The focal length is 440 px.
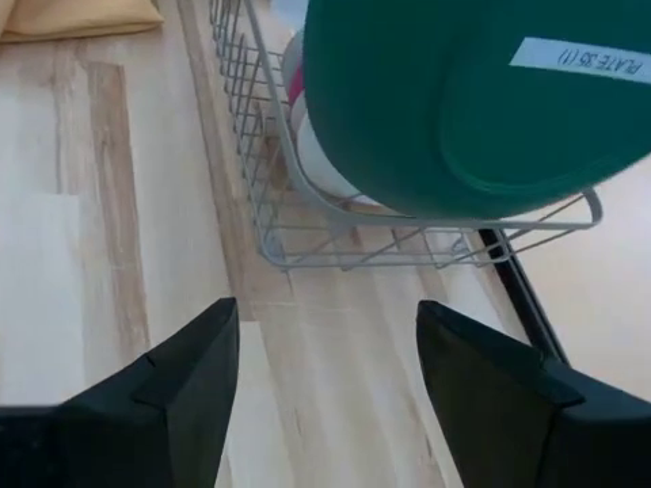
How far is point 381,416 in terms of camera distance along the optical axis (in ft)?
1.214

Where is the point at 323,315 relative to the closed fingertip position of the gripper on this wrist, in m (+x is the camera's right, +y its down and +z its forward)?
(-0.005, 0.045, 0.285)

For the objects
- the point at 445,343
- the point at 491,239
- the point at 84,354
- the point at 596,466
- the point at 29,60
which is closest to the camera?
the point at 596,466

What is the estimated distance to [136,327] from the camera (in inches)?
12.32

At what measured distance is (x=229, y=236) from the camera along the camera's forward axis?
392 millimetres

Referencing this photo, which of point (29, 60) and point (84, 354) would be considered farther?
point (29, 60)

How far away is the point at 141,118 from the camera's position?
41.3 cm

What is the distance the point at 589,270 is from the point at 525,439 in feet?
2.252

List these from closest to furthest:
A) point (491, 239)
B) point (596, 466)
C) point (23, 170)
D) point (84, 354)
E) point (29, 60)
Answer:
point (596, 466) → point (84, 354) → point (23, 170) → point (29, 60) → point (491, 239)

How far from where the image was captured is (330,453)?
333mm

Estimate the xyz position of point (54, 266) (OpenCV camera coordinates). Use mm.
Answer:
(-198, 16, 306)

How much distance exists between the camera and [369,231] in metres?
0.475

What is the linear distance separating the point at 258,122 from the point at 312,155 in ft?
0.485

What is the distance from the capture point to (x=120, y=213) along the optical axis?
352 millimetres

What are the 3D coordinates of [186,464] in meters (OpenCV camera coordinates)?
(-0.021, 0.034, 0.066)

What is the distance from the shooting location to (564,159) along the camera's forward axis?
26.4 centimetres

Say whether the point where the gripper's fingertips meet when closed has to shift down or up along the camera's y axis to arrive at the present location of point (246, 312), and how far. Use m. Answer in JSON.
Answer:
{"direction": "down", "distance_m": 0.038}

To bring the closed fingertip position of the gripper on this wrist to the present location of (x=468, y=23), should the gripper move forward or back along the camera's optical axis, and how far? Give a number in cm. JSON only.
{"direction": "forward", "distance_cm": 7.0}

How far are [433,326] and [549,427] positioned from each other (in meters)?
0.035

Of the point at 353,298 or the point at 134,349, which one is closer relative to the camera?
the point at 134,349

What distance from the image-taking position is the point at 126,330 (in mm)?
309

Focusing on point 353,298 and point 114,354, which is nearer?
point 114,354

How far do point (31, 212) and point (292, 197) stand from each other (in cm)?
23.2

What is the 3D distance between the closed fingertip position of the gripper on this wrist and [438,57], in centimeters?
13.4

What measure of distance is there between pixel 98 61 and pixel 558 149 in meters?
0.416

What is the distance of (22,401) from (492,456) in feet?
0.944

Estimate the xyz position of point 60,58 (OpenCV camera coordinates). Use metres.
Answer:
(-0.255, -0.178, 0.403)
